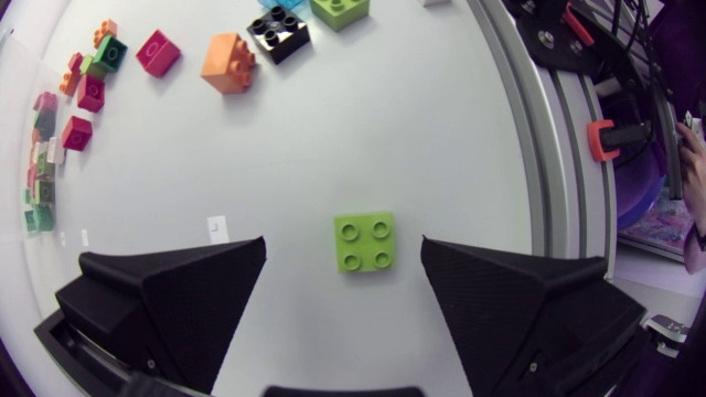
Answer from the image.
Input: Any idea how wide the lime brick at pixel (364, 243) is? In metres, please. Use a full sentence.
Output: The lime brick at pixel (364, 243) is roughly 0.031 metres across.
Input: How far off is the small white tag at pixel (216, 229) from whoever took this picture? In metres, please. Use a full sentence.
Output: The small white tag at pixel (216, 229) is at a depth of 0.150 metres.
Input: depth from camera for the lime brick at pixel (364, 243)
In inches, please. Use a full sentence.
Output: The distance between the lens and the lime brick at pixel (364, 243) is 5.0 inches.
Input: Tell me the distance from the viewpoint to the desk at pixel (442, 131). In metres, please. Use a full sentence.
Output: The desk at pixel (442, 131) has a depth from the camera of 0.150 metres.
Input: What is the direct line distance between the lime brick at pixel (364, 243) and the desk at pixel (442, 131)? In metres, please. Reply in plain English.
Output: Straight-line distance, the lime brick at pixel (364, 243) to the desk at pixel (442, 131): 0.086 metres.
